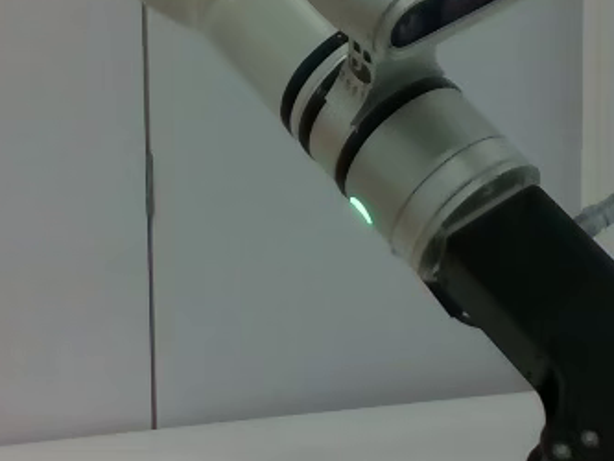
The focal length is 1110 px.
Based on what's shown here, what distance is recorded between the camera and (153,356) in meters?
0.80

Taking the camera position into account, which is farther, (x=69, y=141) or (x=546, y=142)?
(x=546, y=142)

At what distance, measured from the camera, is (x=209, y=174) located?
2.619 ft

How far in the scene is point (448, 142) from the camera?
0.39m

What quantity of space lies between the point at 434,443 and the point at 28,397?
279mm

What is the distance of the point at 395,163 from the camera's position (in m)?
0.40

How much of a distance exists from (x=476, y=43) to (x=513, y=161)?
495mm

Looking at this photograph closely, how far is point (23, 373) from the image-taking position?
2.519 feet

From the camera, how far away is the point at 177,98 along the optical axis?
78.1 cm

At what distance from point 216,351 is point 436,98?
1.484ft

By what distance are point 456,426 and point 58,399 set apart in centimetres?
28.3

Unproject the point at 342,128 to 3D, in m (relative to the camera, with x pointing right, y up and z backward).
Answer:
(0.013, 0.038, -0.409)

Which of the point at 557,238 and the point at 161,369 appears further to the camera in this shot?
the point at 161,369

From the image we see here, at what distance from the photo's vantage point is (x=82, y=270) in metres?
0.77

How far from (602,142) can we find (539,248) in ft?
1.84

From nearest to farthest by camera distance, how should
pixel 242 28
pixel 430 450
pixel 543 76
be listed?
pixel 242 28
pixel 430 450
pixel 543 76

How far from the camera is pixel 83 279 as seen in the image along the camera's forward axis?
774 millimetres

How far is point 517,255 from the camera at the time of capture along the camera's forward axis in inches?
15.01

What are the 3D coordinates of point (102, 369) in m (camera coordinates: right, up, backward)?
(-0.143, -0.097, -0.788)

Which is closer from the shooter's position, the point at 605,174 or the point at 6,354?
the point at 6,354

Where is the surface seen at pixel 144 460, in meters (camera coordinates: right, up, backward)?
(-0.105, -0.149, -0.731)

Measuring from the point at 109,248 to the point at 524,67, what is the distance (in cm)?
36.1

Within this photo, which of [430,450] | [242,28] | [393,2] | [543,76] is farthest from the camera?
[543,76]
